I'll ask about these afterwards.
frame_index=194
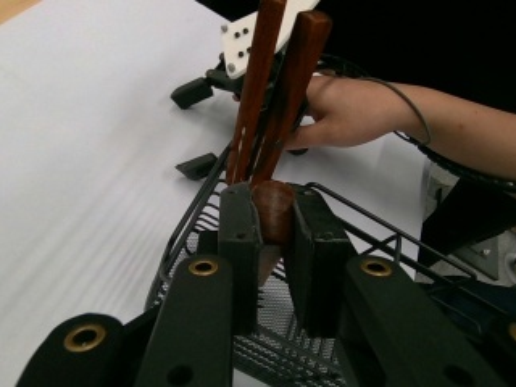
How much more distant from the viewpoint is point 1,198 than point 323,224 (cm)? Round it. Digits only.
18

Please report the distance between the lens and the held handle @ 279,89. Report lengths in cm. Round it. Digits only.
16

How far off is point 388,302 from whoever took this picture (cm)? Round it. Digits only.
6

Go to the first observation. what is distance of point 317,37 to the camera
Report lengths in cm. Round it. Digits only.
14

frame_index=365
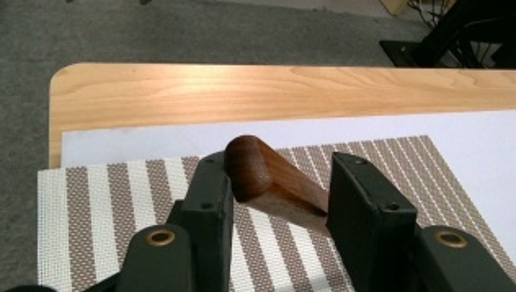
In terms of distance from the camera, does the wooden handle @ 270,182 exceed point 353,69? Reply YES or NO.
NO

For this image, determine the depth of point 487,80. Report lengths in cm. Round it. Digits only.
45

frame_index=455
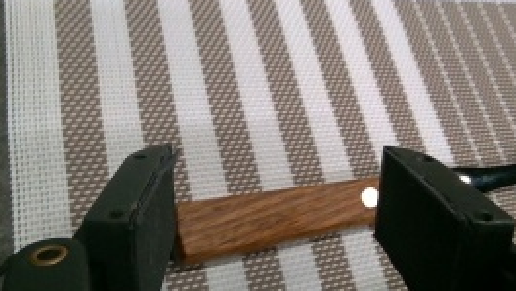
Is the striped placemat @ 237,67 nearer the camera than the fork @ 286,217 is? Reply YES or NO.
NO

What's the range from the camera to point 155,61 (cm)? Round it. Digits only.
14

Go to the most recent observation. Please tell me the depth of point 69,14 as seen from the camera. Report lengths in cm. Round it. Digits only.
14

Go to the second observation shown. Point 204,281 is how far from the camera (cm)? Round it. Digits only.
8

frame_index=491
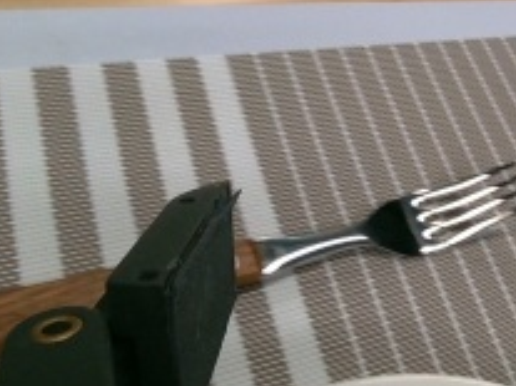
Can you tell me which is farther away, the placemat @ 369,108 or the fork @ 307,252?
placemat

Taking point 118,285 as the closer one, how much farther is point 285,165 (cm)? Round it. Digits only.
13

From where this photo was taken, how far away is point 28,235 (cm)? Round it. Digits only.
17

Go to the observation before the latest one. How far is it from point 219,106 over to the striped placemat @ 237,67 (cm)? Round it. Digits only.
2

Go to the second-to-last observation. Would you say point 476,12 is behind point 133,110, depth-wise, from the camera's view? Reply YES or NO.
YES

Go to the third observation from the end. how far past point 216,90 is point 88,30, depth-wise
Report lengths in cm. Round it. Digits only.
99

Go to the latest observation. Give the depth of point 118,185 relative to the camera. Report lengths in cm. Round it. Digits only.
19

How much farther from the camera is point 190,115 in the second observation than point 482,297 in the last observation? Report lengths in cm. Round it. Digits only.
10

